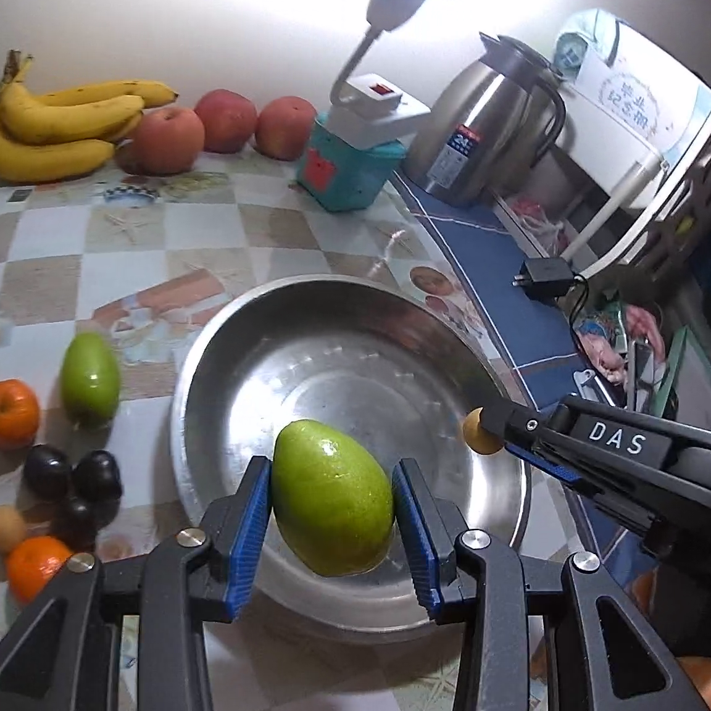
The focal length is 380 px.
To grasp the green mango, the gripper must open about 3.5 centimetres.
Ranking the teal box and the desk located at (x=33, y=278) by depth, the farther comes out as the teal box.
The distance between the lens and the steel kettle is 40.4 centimetres.
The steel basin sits 23.8 centimetres from the camera.
